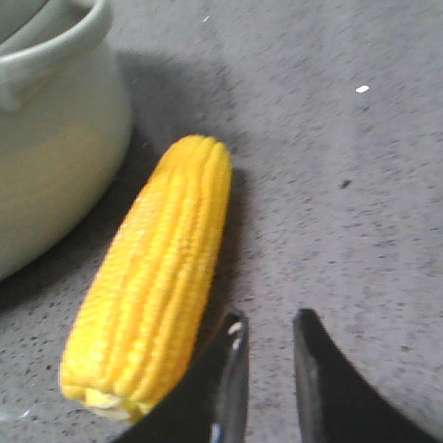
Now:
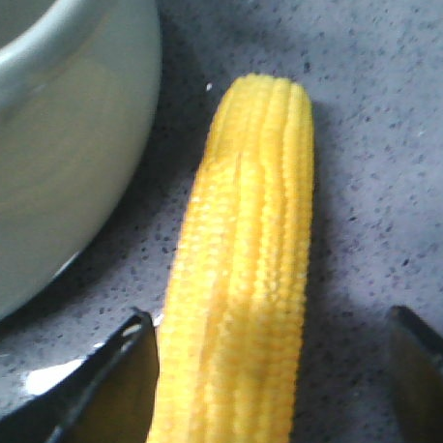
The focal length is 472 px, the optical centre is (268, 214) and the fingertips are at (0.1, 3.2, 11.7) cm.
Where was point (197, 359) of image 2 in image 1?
[119, 281]
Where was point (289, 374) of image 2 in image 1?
[192, 311]
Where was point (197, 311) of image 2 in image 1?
[126, 255]
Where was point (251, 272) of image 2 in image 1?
[170, 233]
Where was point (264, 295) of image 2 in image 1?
[177, 247]
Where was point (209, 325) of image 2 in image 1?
[133, 261]
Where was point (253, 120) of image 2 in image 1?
[185, 154]
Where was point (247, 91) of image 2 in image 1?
[184, 141]
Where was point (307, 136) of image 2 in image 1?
[223, 170]
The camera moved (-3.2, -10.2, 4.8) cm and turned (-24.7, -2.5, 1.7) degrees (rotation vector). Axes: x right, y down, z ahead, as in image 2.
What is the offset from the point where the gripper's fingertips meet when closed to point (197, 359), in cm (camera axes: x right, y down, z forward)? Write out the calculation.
Match in image 1: (119, 281)
Lens distortion: small
With the camera's turn undone = (119, 281) rotated by (24.7, 2.5, -1.7) degrees = (136, 78)
Disparity in y = 78 - 359 = -281 px
Pixels from centre = 78 - 214 = -136 px
Depth = (focal length · move down - pixels from centre · move ahead) / disparity = (472 · (-10.2) - (-136) · 4.8) / (-281) = (-4814.4 - (-652.8)) / (-281) = -4161.6 / (-281) = 14.8 cm
Right of the camera = (x - centre x) · depth / focal length = (197 - 268) · 14.8 / 472 = -2.2 cm
Down from the camera = (y - centre y) · depth / focal length = (359 - 214) · 14.8 / 472 = 4.5 cm
From the fingertips = (right, down, depth) - fingertips = (-2.2, 4.5, 14.8) - (0.1, 3.2, 11.7) = (-2.3, 1.3, 3.1) cm
Between the fingers? no
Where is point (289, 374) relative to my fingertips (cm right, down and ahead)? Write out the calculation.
Match in image 1: (192, 311)
Lens distortion: small
With the camera's turn undone = (192, 311) rotated by (24.7, 2.5, -1.7) degrees = (213, 106)
Disparity in y = 106 - 374 = -268 px
Pixels from centre = 106 - 214 = -108 px
Depth = (focal length · move down - pixels from centre · move ahead) / disparity = (472 · (-10.2) - (-108) · 4.8) / (-268) = (-4814.4 - (-518.4)) / (-268) = -4296 / (-268) = 16.0 cm
Right of the camera = (x - centre x) · depth / focal length = (289 - 268) · 16.0 / 472 = 0.7 cm
Down from the camera = (y - centre y) · depth / focal length = (374 - 214) · 16.0 / 472 = 5.4 cm
From the fingertips = (right, down, depth) - fingertips = (0.7, 5.4, 16.0) - (0.1, 3.2, 11.7) = (0.6, 2.2, 4.3) cm
Between the fingers? no
